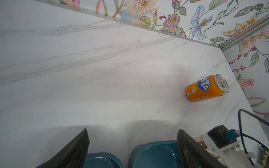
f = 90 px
The distance from the fingertips to the orange soda can at (206, 87) is 306mm.
